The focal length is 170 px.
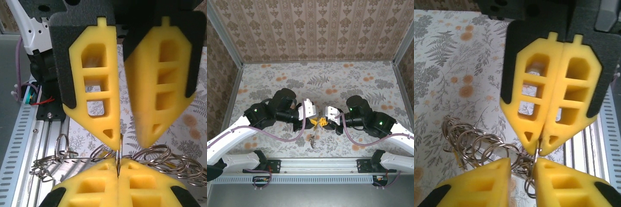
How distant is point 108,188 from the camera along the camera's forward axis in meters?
0.064

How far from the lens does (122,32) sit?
11.6cm

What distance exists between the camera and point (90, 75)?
7.4 cm

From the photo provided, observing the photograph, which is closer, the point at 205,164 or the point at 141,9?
the point at 141,9

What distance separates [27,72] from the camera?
545 mm

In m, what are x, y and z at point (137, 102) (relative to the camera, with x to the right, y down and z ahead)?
(0.020, 0.000, 0.097)

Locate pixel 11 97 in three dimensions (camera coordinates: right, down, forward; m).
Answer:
(-0.251, -0.016, 0.478)

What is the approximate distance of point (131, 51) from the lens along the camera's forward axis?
0.102 metres

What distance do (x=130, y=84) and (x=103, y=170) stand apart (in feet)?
0.190

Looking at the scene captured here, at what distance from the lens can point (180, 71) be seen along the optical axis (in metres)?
0.079

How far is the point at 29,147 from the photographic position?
39.1 cm

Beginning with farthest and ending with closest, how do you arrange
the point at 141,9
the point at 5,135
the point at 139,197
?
1. the point at 5,135
2. the point at 141,9
3. the point at 139,197

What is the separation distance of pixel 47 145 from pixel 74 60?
362 millimetres

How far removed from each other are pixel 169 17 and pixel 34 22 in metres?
0.336

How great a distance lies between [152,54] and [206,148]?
41.6 cm

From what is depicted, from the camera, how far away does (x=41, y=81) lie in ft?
1.314

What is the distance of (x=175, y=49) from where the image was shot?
77 millimetres

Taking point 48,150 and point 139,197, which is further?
point 48,150

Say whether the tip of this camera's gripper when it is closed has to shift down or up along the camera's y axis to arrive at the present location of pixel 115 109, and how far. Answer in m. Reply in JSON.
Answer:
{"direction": "up", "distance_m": 0.033}

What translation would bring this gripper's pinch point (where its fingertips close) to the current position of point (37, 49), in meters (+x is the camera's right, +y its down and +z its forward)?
(-0.145, -0.147, 0.265)

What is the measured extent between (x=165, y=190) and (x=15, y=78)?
0.557m

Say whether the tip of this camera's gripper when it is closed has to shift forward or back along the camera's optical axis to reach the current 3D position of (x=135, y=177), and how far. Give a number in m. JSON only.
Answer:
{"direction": "back", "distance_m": 0.023}

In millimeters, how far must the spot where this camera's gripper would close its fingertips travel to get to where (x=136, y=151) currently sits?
312

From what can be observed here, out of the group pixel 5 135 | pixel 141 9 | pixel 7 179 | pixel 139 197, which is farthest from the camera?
pixel 5 135

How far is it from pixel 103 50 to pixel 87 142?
0.348 metres

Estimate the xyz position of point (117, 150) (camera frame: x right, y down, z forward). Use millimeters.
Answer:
(7, 24, 88)

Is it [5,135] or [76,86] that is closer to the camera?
[76,86]
